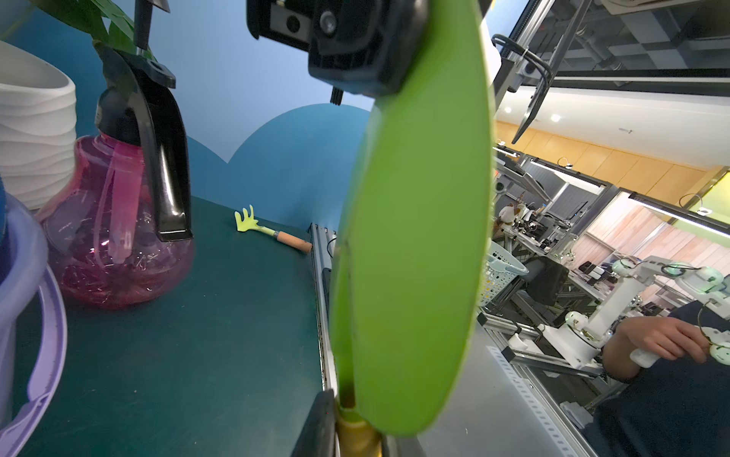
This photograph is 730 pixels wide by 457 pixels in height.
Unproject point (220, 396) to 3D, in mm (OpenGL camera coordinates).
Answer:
(-155, -154, -283)

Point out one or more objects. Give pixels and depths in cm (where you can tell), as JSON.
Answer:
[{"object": "blade", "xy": [415, 237]}, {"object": "wooden handle", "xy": [294, 242], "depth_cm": 57.3}, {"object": "pink spray bottle", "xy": [118, 221], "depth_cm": 25.8}]

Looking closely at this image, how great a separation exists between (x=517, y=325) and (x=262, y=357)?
772mm

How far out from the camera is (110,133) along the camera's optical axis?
229mm

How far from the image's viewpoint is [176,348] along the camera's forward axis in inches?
11.78

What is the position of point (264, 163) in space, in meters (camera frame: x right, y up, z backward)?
(-0.216, 0.175, -0.574)

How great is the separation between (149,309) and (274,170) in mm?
363

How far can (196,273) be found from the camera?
0.397m

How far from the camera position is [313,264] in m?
0.567

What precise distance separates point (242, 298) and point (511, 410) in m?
0.543

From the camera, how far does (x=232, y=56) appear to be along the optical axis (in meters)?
0.469

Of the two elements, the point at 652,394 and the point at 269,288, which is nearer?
the point at 269,288

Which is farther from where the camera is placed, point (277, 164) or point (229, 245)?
point (277, 164)

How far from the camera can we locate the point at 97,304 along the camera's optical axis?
28.2cm

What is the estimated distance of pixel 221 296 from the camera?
1.271 ft

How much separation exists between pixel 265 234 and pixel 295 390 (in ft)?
1.111

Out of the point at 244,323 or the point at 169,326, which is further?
the point at 244,323

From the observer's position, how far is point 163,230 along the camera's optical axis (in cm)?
22.0
